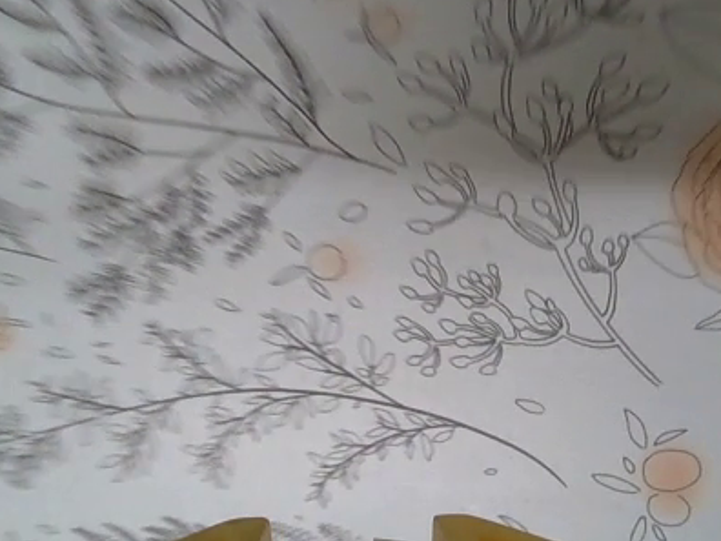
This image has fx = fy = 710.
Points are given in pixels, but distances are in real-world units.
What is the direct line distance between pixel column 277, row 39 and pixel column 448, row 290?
It's about 6.9 centimeters.
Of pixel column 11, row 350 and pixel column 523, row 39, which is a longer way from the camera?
Pixel column 11, row 350, it's more distant.
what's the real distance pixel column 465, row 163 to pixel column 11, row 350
They're about 13.1 centimeters apart.
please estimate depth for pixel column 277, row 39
16.1 centimeters, roughly.
